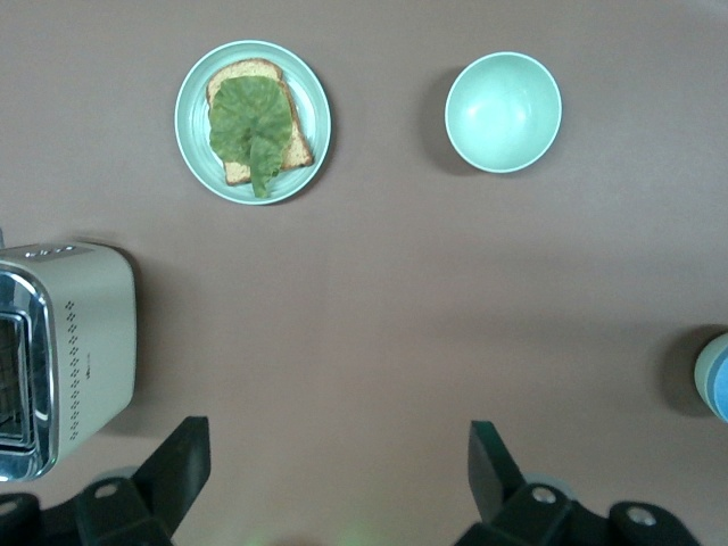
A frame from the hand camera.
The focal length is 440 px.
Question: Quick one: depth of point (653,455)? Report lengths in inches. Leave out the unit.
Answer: 25.1

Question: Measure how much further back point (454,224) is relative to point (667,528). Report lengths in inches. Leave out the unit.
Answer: 19.7

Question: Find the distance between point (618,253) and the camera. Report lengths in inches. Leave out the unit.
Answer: 23.2

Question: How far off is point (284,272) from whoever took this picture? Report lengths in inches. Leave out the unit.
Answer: 24.2

